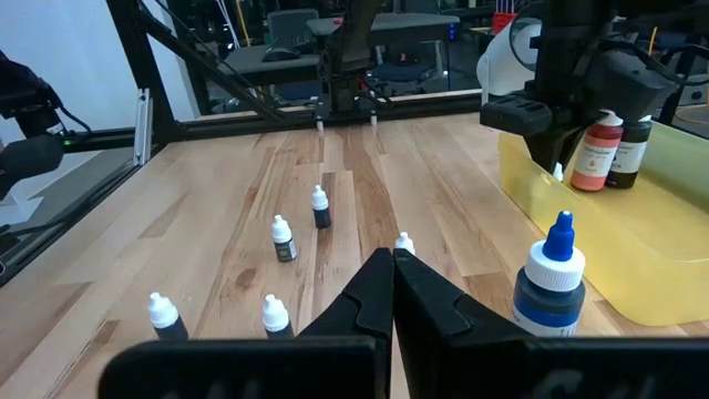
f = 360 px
please estimate depth for the spot at pixel <443, 229>
Give it in cm. Leave out the unit. -> 38.3
What distance separates the spot at pixel <260, 221> from the camera? Give it in cm. Leave out the unit. -> 43.2
How much distance lies between the spot at pixel <645, 274> and the spot at pixel <259, 62>, point to point? Give it in cm. Leave out the unit. -> 117.7
If you measured from the camera, would the spot at pixel <259, 62> or the spot at pixel <530, 185> be closer? -> spot at pixel <530, 185>
Give the depth of the spot at pixel <295, 244> relative to the camera. Give it in cm. Leave out the unit. -> 38.5
Is the spot at pixel <645, 274> nearer the camera than the spot at pixel <602, 154> is? Reply YES or NO. -> YES
